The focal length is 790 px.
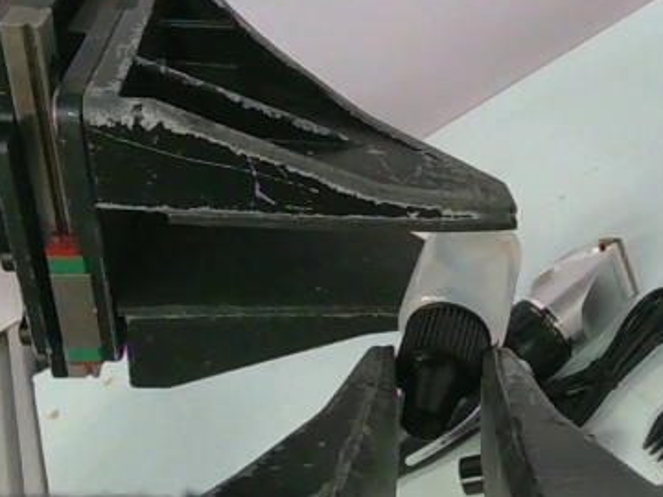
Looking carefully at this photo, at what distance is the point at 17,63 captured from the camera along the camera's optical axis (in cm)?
14.2

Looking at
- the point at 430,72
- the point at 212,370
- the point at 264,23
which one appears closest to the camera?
the point at 212,370

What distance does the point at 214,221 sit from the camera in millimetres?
154

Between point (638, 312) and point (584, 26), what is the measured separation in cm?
39.2

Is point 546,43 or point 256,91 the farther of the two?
point 546,43

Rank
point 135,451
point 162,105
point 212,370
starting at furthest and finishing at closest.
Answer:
point 135,451
point 212,370
point 162,105

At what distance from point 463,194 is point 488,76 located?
1.818 feet

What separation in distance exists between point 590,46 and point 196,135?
0.537m

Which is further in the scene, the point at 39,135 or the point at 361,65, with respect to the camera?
the point at 361,65

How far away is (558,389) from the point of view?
374 mm

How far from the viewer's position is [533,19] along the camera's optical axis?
67.2 centimetres

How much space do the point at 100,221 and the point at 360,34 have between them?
507mm

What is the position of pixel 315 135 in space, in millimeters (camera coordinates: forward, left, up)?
(170, 3, 24)

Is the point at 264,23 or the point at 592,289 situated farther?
the point at 264,23

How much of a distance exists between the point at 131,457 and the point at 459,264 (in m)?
0.384

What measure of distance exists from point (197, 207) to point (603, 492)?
0.316ft

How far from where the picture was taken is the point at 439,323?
0.460 feet

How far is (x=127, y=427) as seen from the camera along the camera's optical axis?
508 mm

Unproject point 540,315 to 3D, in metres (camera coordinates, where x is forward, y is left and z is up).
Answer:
(0.383, -0.104, -0.033)

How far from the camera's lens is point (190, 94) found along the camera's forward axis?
0.534 feet

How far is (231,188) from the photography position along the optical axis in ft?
0.491

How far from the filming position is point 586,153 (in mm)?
517

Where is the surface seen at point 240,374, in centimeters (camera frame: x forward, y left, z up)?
(50.1, 5.4, -7.8)
